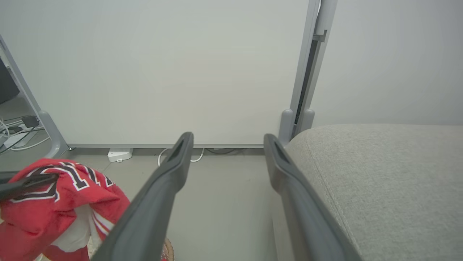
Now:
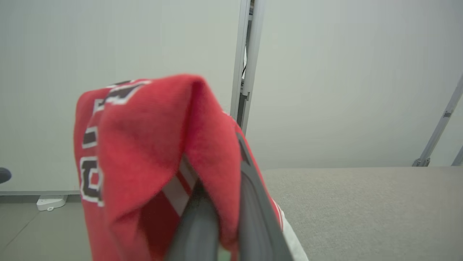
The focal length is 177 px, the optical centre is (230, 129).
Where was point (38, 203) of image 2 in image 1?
[109, 155]
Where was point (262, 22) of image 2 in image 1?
out of view
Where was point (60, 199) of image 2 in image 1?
[127, 152]
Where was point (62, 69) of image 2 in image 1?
[117, 15]
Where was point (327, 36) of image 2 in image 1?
out of view
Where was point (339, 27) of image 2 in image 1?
out of view
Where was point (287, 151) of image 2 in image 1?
[364, 109]
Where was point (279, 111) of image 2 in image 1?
[363, 56]
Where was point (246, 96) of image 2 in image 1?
[322, 36]
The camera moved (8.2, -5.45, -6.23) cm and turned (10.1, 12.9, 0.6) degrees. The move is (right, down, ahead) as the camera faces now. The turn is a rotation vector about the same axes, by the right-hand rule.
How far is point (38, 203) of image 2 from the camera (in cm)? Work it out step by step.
In image 1: (109, 155)
Lens distortion: too large to triangulate
Estimated depth ≈ 65.9 cm
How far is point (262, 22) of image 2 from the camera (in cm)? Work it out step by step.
In image 1: out of view, so can't triangulate
Estimated depth ≈ 56.7 cm
